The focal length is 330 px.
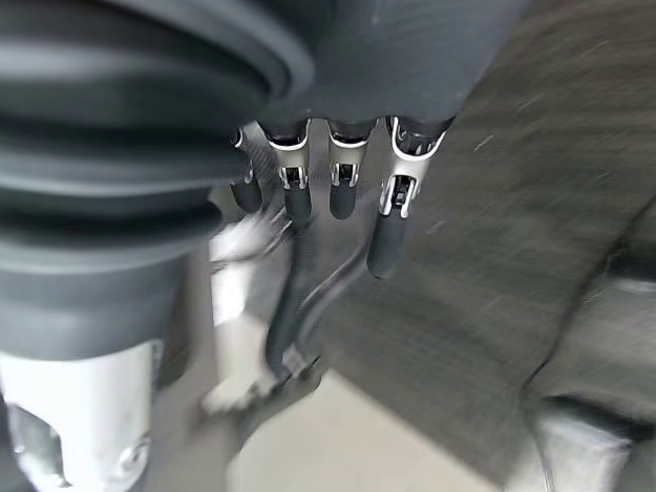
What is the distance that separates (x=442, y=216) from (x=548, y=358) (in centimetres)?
31.8

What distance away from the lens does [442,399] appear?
2.512ft

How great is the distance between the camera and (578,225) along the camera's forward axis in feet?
1.760

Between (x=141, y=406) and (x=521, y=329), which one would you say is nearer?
(x=141, y=406)

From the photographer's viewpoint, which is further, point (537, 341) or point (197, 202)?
point (537, 341)

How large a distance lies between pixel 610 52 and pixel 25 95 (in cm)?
65.6

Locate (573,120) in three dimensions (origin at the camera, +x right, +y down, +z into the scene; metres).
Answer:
(0.366, -0.188, 0.518)

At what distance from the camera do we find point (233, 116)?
6.3cm

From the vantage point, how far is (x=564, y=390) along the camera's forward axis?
58.8cm

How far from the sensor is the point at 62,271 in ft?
0.163

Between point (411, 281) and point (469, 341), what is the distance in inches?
6.75

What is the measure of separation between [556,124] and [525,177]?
8.8 centimetres

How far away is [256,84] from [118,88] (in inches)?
0.97

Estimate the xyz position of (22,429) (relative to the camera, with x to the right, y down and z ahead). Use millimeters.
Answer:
(-59, 36, 59)

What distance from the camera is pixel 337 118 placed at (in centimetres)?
9.3

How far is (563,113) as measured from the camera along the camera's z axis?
1.722ft

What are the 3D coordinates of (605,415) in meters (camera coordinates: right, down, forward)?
(0.459, 0.283, 0.550)

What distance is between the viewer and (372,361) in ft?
2.943

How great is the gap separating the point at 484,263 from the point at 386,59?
0.646 metres

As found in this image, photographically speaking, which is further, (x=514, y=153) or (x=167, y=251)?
(x=514, y=153)

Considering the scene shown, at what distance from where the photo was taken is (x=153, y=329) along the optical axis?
0.067m
